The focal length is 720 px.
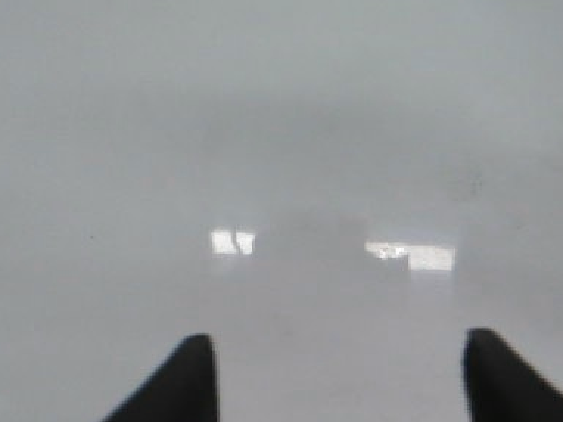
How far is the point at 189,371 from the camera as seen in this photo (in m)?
0.11

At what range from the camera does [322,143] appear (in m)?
0.31

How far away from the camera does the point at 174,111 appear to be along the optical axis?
313 mm

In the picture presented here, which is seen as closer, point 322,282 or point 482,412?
point 482,412

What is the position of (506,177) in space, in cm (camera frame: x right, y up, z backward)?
(9.8, 1.4, -30.9)

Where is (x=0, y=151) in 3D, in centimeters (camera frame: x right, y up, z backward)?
(-11.7, 2.5, -31.6)

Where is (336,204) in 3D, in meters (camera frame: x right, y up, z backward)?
(0.024, 0.003, -0.312)

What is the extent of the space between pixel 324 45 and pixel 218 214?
0.09m

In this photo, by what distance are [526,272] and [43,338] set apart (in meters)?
0.21

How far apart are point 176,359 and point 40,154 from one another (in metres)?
0.23

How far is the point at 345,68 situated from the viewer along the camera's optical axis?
31.0 centimetres

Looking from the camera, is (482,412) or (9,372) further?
(9,372)

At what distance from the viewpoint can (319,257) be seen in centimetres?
31.3

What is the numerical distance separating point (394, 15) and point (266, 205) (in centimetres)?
10.0

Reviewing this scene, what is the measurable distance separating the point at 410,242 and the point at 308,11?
11.0 cm

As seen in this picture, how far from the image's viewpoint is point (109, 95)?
1.031 feet

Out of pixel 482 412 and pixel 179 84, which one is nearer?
pixel 482 412

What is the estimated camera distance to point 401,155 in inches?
12.23

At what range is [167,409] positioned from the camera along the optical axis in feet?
0.34

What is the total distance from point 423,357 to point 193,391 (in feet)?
0.71

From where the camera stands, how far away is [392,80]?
31.0 centimetres
